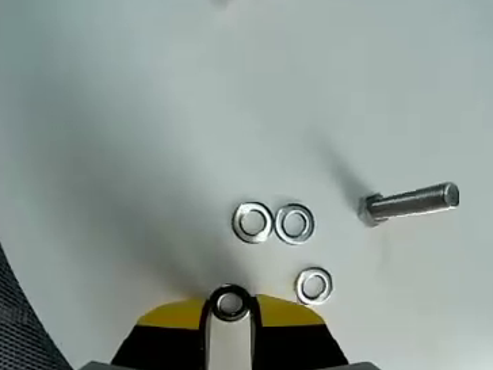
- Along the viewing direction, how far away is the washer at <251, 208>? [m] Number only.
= 0.132
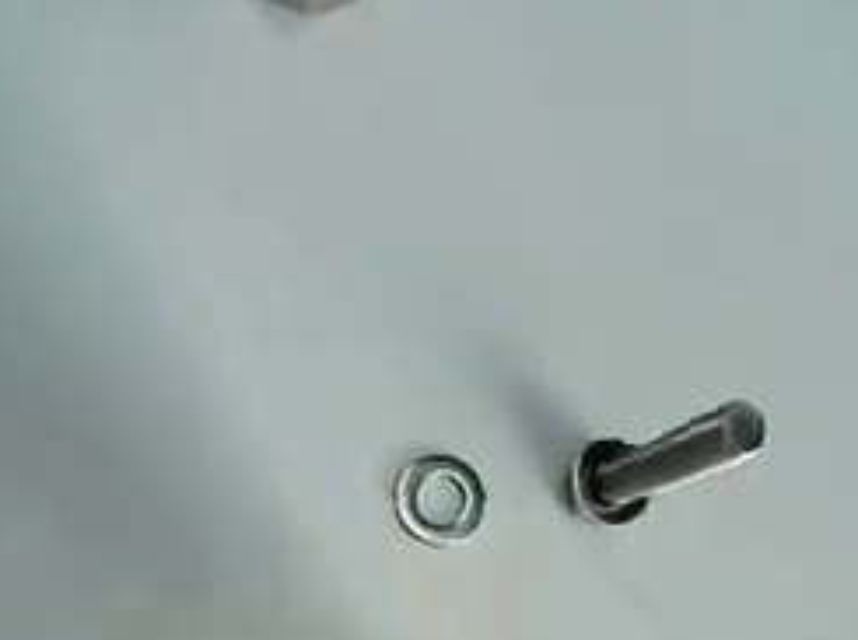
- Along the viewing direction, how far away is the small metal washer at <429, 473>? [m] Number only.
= 0.160
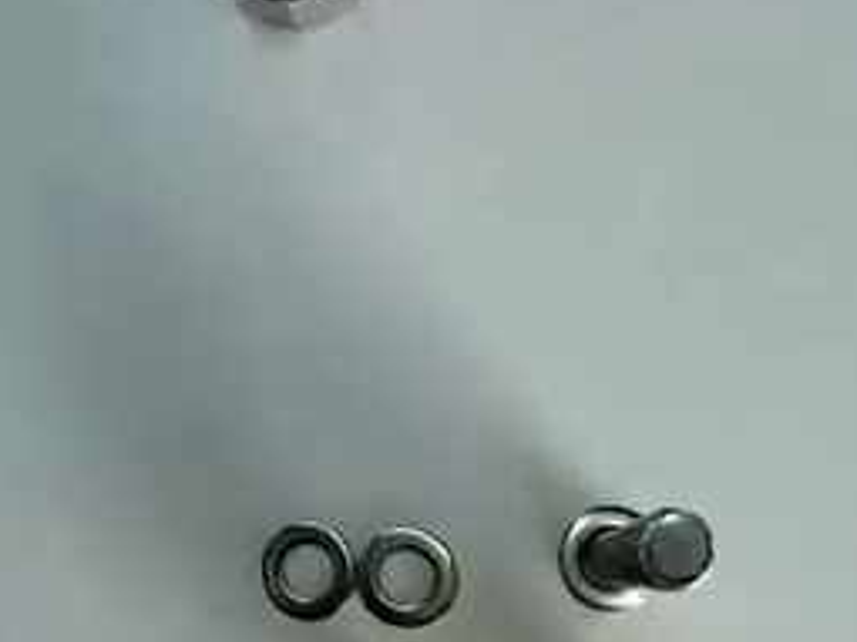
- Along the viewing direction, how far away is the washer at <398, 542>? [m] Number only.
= 0.136
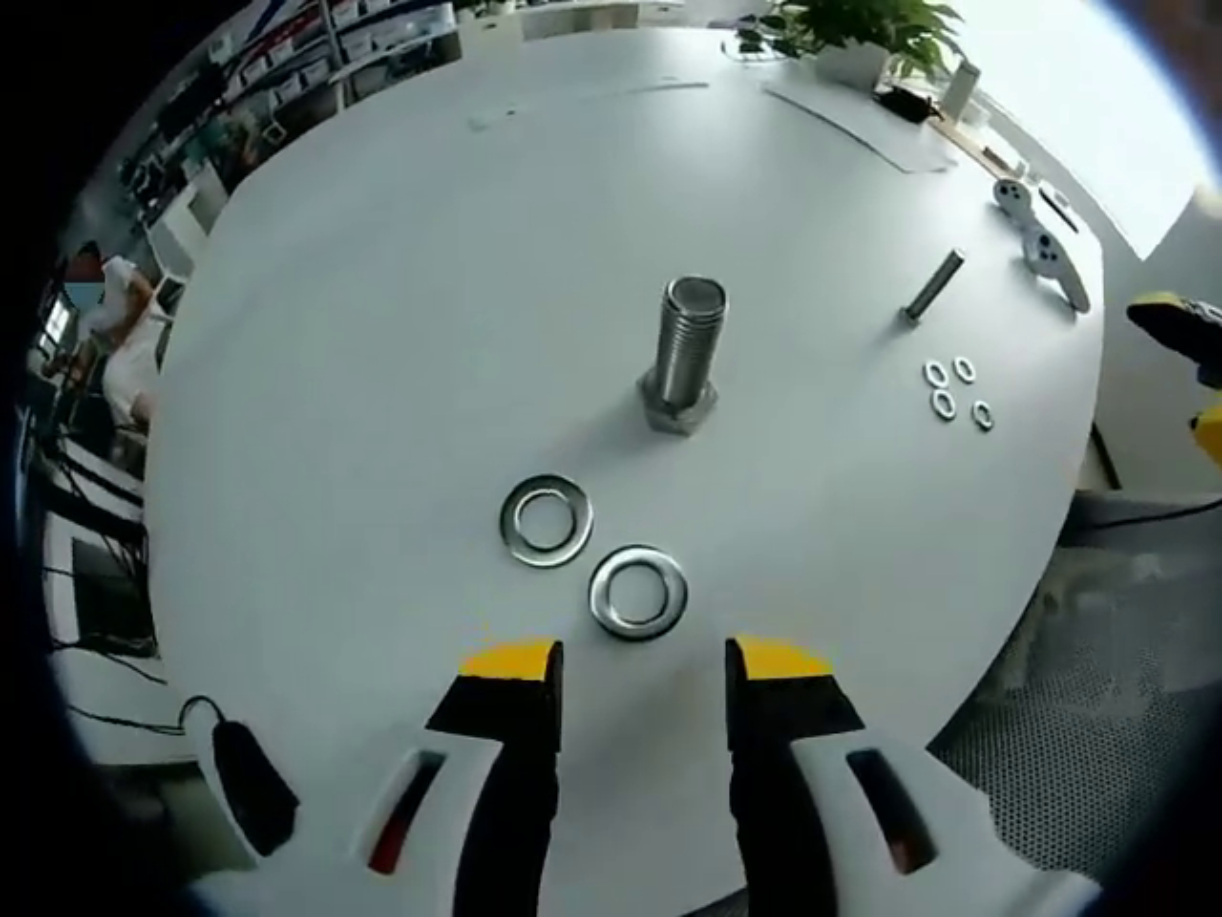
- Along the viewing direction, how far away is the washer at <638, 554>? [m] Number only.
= 0.152
